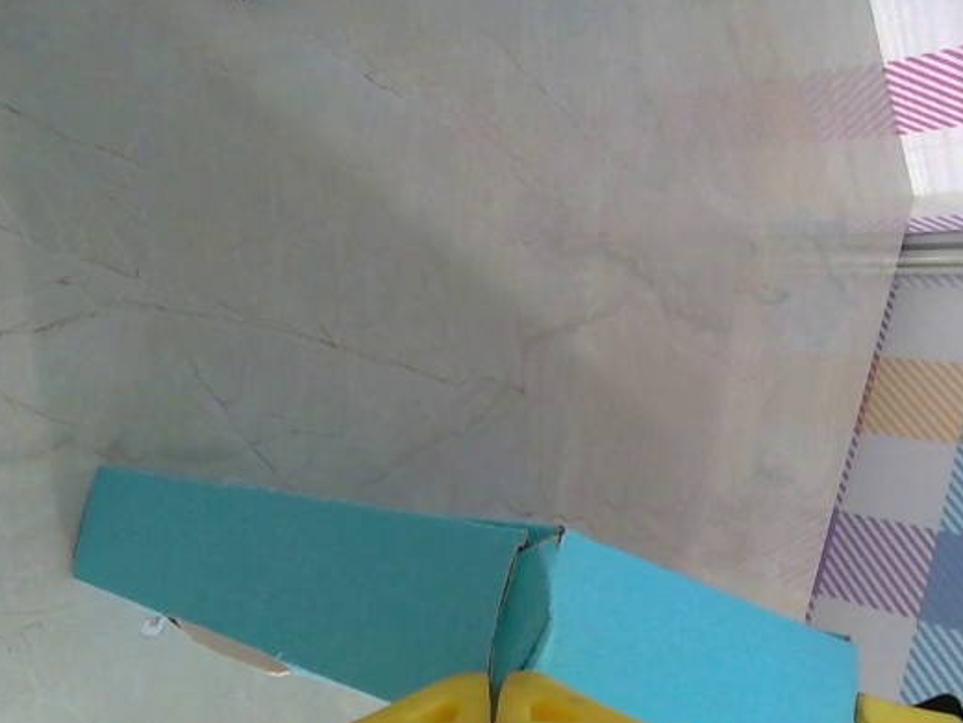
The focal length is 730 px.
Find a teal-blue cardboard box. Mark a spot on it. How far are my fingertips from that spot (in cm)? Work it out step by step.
Where the fingertips would meet: at (490, 717), depth ≈ 9.3 cm
Teal-blue cardboard box: at (386, 601), depth ≈ 12.4 cm
Ahead = object depth − fingertip depth = 12.4 − 9.3 = 3.1 cm
Right of the fingertips ≈ -1.7 cm
Down from the fingertips ≈ -0.8 cm
Straight-line distance = √(ahead² + right² + down²) = √(3.1² + (-1.7)² + (-0.8)²) = 3.6 cm
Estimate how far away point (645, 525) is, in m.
0.393
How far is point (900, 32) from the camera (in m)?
0.561
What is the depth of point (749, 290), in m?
0.452
